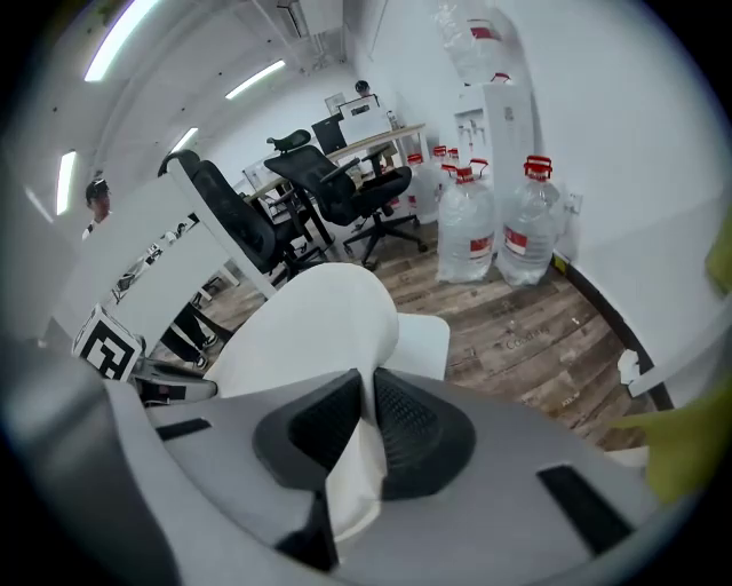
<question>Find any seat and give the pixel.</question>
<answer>(429, 341)</answer>
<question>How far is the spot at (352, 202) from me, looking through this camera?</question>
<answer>around 939 mm</answer>
